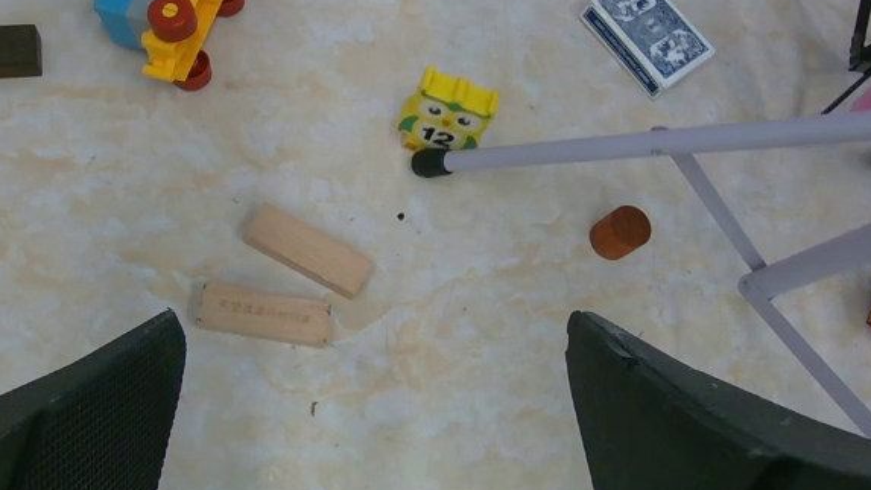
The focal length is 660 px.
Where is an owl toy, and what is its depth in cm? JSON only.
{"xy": [447, 113], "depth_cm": 39.9}
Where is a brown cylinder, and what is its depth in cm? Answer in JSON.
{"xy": [622, 232], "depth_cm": 42.6}
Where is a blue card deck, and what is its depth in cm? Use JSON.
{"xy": [631, 15], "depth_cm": 50.4}
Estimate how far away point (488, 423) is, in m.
0.395
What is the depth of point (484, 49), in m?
0.489
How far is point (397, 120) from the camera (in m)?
0.450
